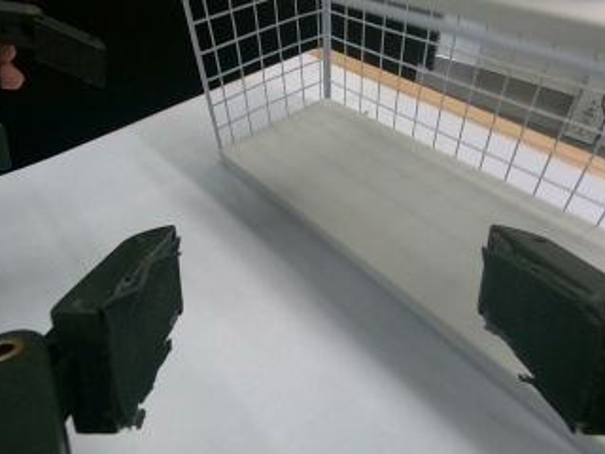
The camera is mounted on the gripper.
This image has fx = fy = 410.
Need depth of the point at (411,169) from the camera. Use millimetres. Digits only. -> 379
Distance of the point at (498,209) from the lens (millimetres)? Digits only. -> 336
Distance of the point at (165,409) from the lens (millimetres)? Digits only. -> 257
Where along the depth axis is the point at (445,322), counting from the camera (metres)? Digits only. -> 0.267
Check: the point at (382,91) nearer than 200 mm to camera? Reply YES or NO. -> NO
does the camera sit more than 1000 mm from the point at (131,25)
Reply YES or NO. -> NO
